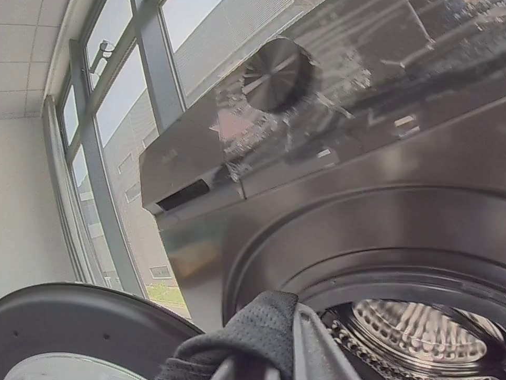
What's the actual width across the round dial (millimeters)?

Maybe 61mm.

Estimate the distance between the camera and the round dial. (Unit: millimeters)

About 197mm.

